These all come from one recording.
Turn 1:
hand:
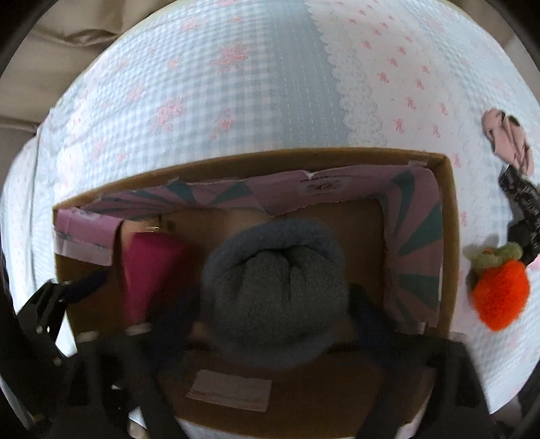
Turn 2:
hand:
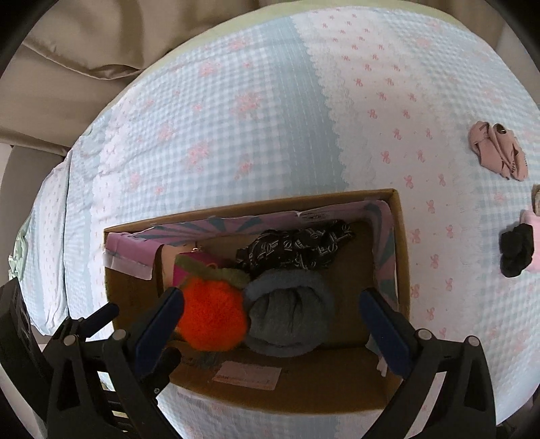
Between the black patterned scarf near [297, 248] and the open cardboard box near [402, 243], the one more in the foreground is the open cardboard box.
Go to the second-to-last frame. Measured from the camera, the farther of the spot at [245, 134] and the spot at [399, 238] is the spot at [245, 134].
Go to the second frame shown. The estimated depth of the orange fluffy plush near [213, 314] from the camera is 16.1 centimeters.
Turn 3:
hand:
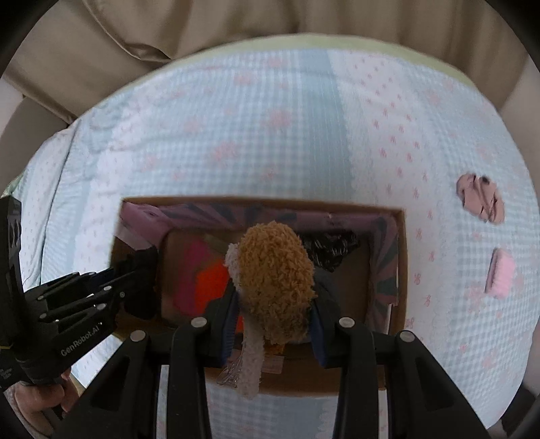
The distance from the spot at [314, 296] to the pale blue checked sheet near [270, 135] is 28.6 centimeters.
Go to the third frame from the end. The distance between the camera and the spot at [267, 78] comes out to 17.8 centimeters.
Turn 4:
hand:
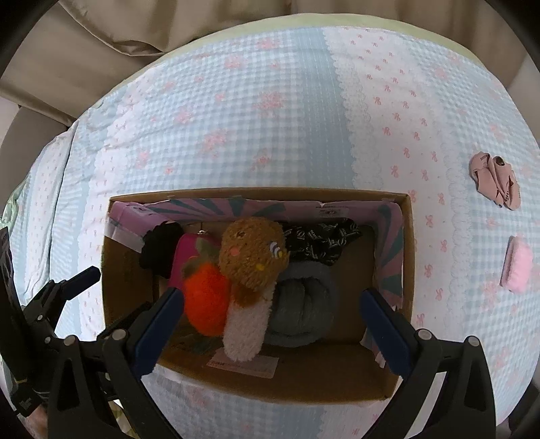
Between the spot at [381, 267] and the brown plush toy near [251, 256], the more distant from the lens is the spot at [381, 267].
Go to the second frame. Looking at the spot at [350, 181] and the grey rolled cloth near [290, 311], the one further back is the spot at [350, 181].
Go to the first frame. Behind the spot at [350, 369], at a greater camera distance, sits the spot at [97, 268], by 4.2 centimeters.
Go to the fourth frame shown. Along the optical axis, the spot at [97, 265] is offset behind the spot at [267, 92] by 4.5 centimeters.
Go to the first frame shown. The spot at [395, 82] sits 14.9 centimeters from the camera.
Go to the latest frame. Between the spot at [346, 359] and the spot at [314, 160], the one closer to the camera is the spot at [346, 359].
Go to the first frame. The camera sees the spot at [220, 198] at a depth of 13.5 centimeters.
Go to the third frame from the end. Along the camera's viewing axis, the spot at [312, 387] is 14.3 centimeters out.
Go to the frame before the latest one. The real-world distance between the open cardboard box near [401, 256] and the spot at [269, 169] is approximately 21.5 centimeters.
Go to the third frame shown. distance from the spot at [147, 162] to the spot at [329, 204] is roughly 36.5 centimeters
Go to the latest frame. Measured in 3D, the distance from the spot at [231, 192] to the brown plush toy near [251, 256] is 5.5 centimeters.
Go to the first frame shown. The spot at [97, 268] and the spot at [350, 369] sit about 28.1 centimeters from each other.
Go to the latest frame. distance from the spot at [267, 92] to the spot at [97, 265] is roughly 48.0 centimeters
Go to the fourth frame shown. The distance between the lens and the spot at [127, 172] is 34.0 centimeters.
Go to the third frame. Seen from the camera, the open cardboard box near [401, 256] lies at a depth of 15.3 centimeters.
